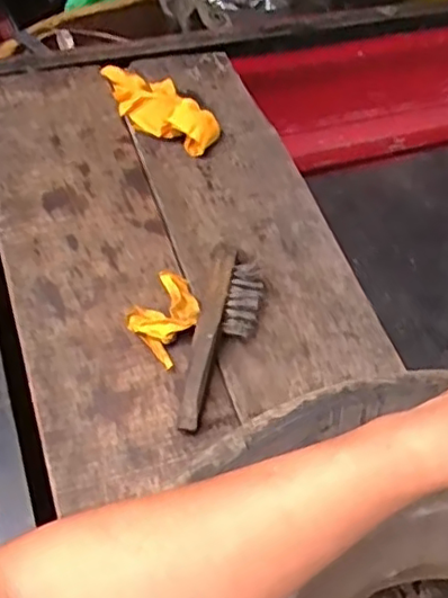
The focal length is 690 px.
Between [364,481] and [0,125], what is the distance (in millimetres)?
680

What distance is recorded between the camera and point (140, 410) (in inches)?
23.84

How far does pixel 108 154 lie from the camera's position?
31.63 inches

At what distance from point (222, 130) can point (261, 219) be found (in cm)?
14.4

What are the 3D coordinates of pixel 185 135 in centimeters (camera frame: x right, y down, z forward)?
(-4.2, -18.1, 79.5)

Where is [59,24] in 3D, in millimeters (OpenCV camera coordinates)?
(-303, -505, 1348)

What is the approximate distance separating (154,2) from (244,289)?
95.3cm

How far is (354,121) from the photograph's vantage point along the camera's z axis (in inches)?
51.21

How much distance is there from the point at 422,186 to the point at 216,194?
626mm

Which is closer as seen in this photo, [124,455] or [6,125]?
[124,455]

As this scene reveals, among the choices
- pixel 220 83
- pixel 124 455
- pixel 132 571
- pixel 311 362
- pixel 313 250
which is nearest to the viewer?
pixel 132 571

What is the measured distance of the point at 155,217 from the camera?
760 millimetres

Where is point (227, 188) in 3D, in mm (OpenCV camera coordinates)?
(6, -122, 784)

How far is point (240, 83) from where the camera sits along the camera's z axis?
903 millimetres

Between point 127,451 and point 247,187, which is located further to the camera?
point 247,187

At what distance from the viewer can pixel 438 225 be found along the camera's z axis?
4.033 feet

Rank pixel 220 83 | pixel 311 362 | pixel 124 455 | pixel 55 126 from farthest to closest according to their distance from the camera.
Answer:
pixel 220 83 > pixel 55 126 > pixel 311 362 > pixel 124 455

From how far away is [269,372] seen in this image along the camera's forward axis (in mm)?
639

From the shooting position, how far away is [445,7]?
1.155 m

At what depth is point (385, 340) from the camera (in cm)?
66.7

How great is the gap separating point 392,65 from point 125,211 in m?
0.689

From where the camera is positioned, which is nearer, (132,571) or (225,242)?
(132,571)

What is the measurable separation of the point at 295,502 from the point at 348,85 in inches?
40.54
